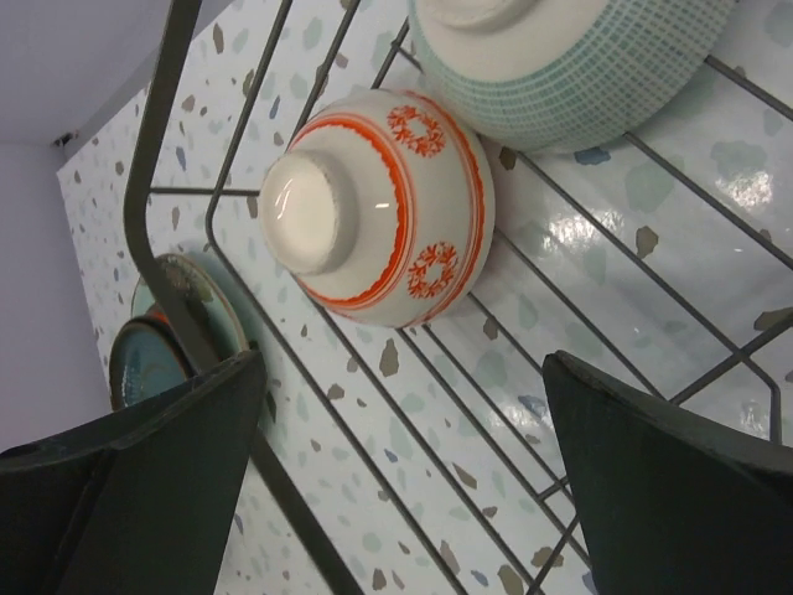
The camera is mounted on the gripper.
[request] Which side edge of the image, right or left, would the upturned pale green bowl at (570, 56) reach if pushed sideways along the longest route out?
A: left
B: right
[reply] A: left
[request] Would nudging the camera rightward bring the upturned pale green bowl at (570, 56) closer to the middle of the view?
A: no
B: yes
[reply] B: yes
